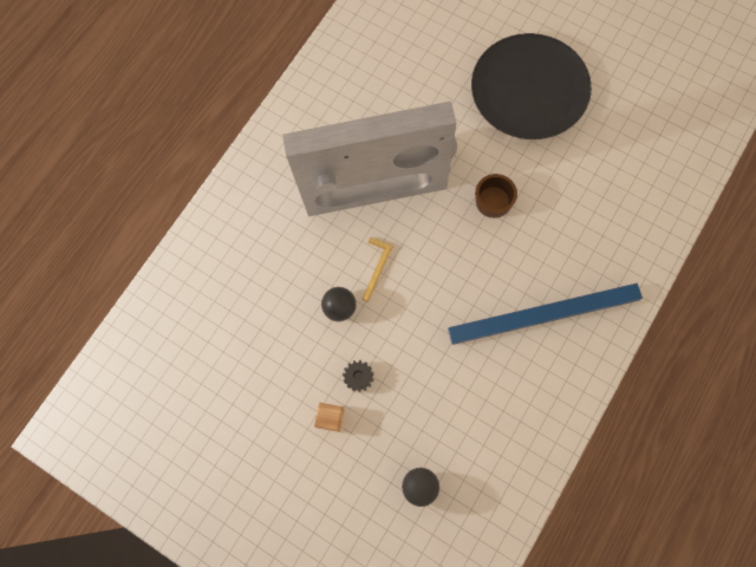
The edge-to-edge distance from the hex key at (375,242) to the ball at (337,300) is 13 millimeters.
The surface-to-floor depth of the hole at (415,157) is 8 millimeters.
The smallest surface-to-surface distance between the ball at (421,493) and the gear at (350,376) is 106 millimeters.
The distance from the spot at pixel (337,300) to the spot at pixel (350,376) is 91 millimeters.
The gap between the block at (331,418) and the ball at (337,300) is 99 millimeters.
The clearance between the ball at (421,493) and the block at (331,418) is 91 millimeters.
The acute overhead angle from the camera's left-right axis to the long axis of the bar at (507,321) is 13°.
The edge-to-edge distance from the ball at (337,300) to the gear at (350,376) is 49 millimeters.
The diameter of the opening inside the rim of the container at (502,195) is 44 millimeters.
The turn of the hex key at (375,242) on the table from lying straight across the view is 67°.
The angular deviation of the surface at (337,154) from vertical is 0°.
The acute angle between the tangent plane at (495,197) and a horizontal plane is 0°.
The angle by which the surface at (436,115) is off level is 0°.
